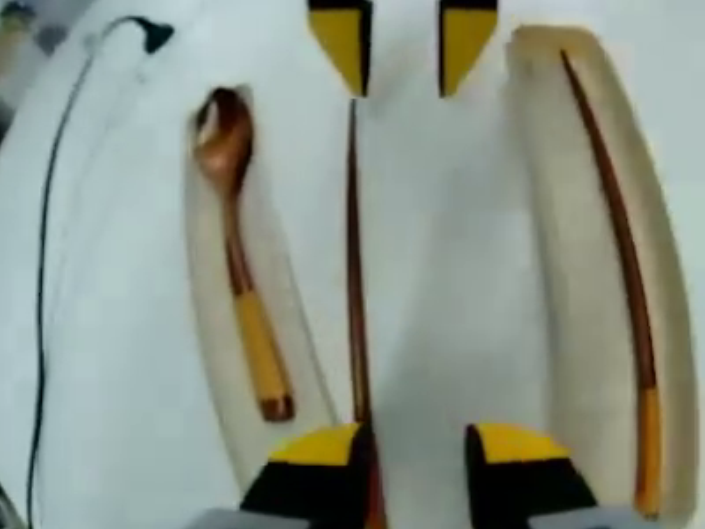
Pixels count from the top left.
(1) Depth to the spot at pixel [423, 452], please.
Solution: Approximately 4.9 in.
(2) Camera-wise, the spot at pixel [335, 344] or the spot at pixel [258, 126], which is closer?
Solution: The spot at pixel [335, 344].
(3) What is the true 3D distance from the spot at pixel [645, 120] to the spot at pixel [672, 334]?
Solution: Approximately 4.3 in.
(4) Distance from camera: which is greater, the spot at pixel [672, 334] or the spot at pixel [330, 284]?
Solution: The spot at pixel [330, 284].
(5) How far into the scene is the spot at pixel [600, 207], counting from the camera?
Solution: Approximately 5.0 in.
(6) distance from camera to the spot at pixel [645, 120]?
Solution: Approximately 5.2 in.
